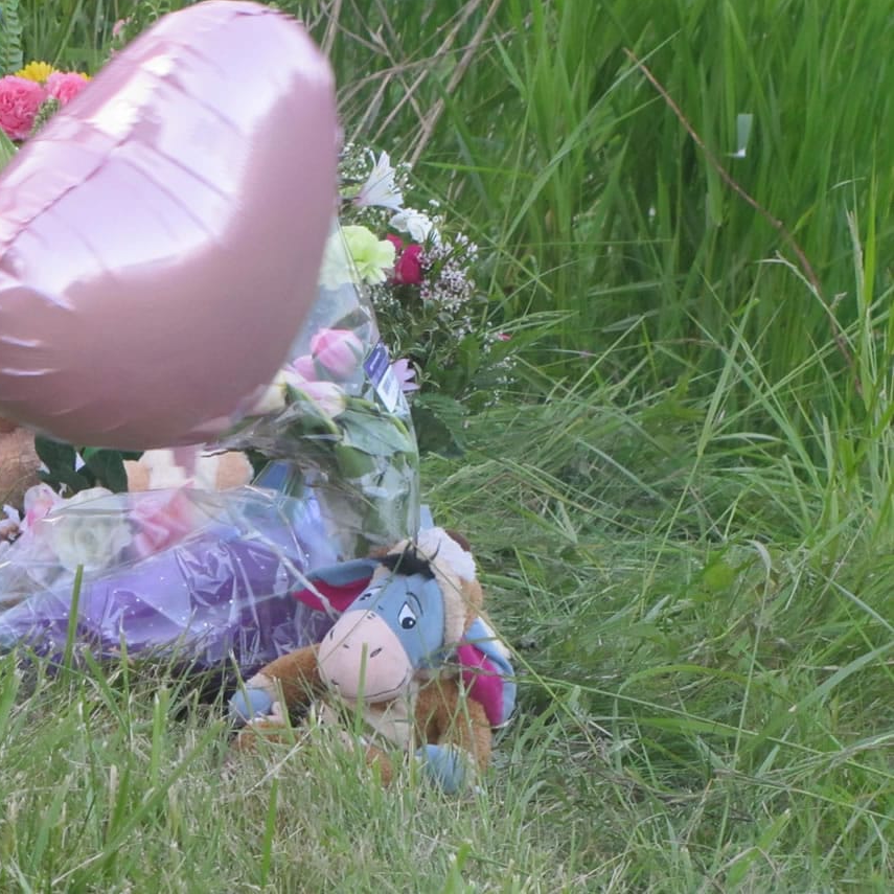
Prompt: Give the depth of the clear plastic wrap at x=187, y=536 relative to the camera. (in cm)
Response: 191.4 cm.

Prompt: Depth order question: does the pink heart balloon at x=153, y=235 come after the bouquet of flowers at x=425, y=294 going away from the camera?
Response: Nope.

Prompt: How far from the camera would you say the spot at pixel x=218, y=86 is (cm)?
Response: 146.0 cm.

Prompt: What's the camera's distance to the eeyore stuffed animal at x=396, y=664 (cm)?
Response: 175.3 cm.

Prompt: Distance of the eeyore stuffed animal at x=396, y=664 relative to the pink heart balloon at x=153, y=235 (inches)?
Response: 19.0 in.

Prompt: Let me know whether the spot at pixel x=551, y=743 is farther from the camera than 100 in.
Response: Nope.

